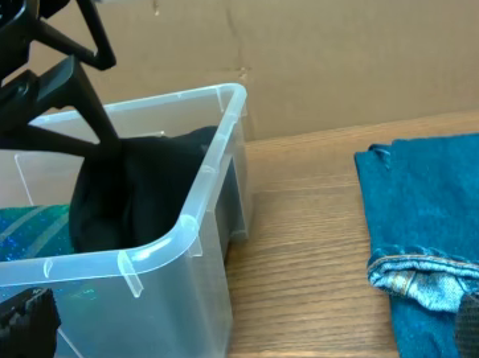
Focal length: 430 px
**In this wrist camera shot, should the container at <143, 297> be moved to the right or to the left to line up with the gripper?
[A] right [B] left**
A

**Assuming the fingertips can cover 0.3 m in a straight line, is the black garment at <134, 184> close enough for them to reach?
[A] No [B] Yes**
B

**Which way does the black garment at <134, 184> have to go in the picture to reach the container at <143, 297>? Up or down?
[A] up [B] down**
B

